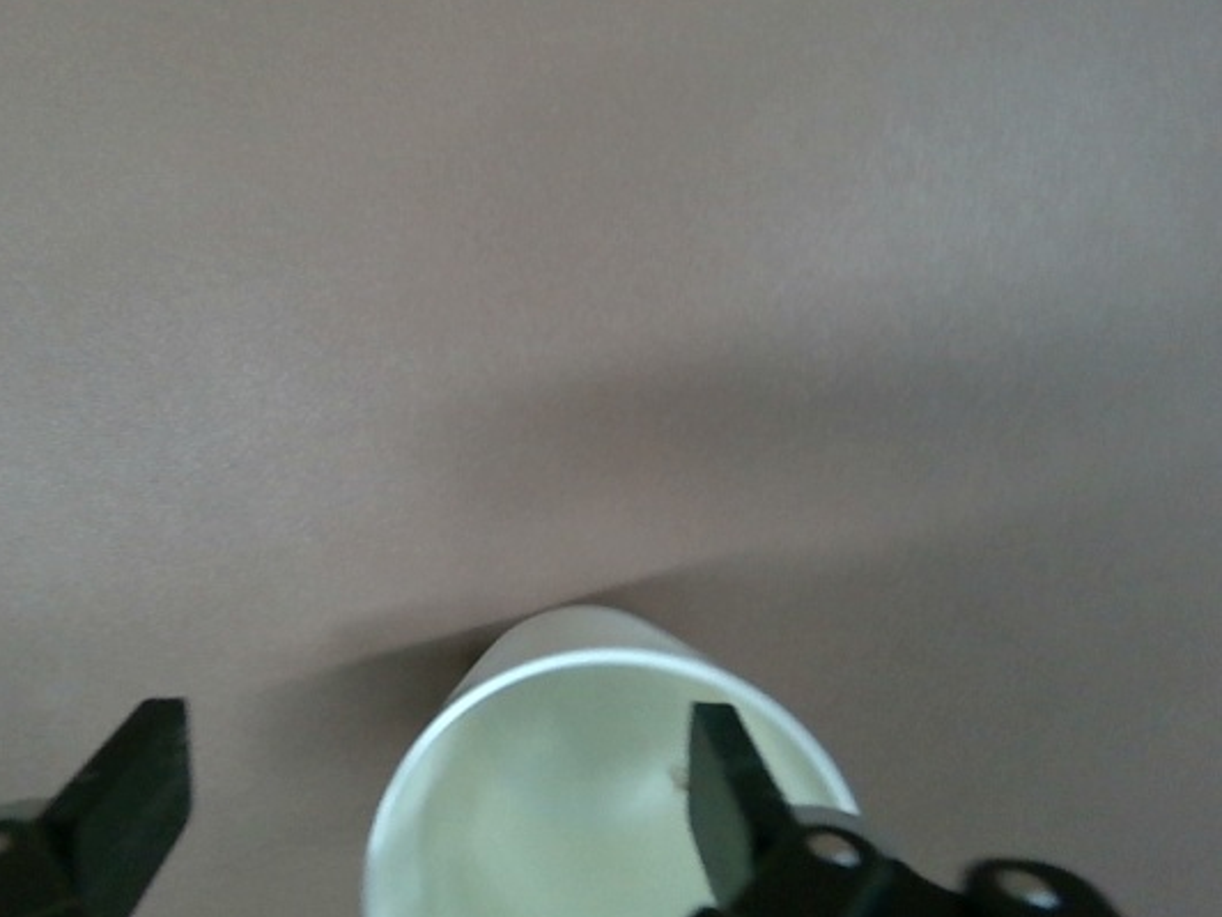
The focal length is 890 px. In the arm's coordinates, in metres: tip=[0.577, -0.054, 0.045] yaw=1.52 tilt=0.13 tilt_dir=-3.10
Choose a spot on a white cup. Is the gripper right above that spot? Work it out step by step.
White cup: at (529, 840)
Spot straight below the gripper: (439, 750)
Offset right in the image ≈ 0.017 m
Offset up in the image ≈ -0.032 m
Image right, in the arm's axes = (cos(yaw), sin(yaw)) = (cos(1.52), sin(1.52)) = (0.051, 0.999)
Image up, in the arm's axes = (-sin(yaw), cos(yaw)) = (-0.999, 0.051)
Move = offset right × image right + offset up × image up = 0.017 × (0.051, 0.999) + (-0.032) × (-0.999, 0.051) = (0.033, 0.015) m
New position = tip + move = (0.577, -0.054) + (0.033, 0.015) = (0.610, -0.039) m
Distance to move = √(0.033² + 0.015²) = 0.036 m
Lined up (within 0.02 m)? 0.036 ≥ 0.02, so no
